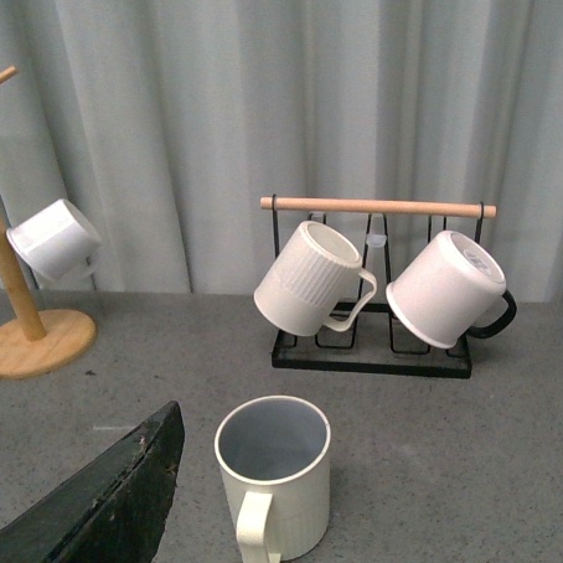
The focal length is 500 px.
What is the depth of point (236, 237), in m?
0.665
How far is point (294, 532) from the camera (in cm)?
34.8
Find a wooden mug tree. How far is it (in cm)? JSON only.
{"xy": [40, 341], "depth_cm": 59.0}
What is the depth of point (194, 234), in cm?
67.9
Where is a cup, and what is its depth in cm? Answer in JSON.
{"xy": [274, 439], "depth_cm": 40.3}
